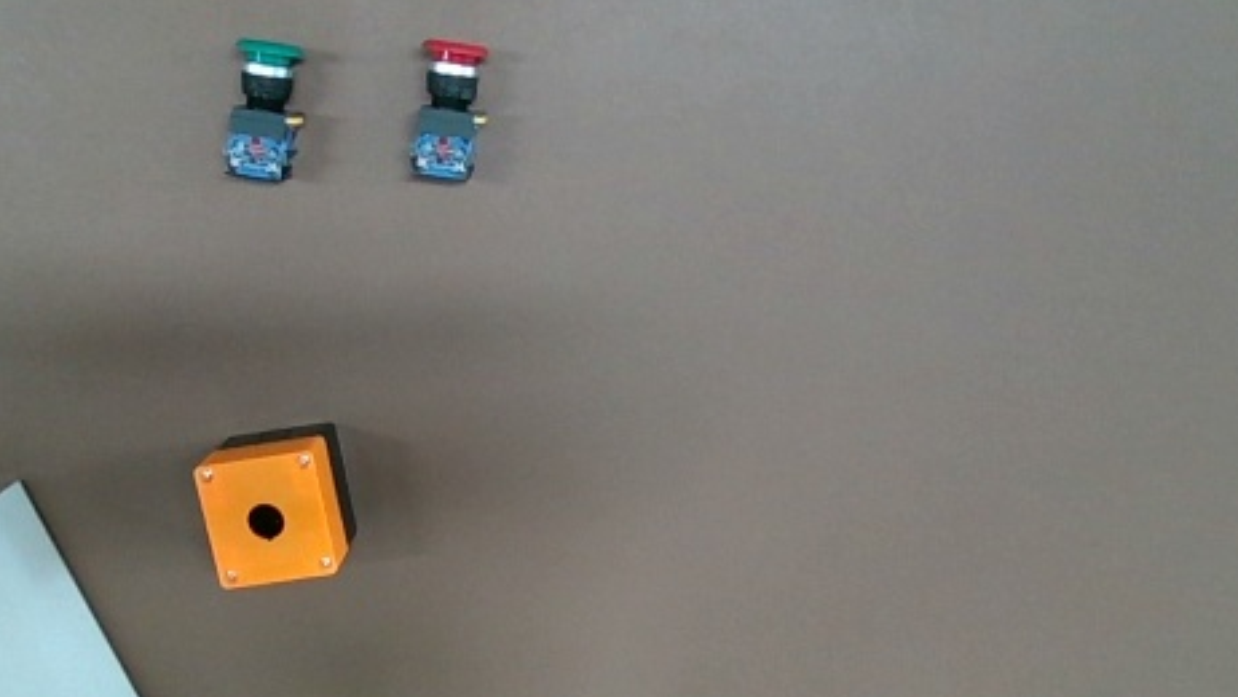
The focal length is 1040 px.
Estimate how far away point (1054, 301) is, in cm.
63.6
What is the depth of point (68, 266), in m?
0.638
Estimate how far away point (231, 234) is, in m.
0.633
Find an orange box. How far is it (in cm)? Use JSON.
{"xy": [271, 491], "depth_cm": 60.3}
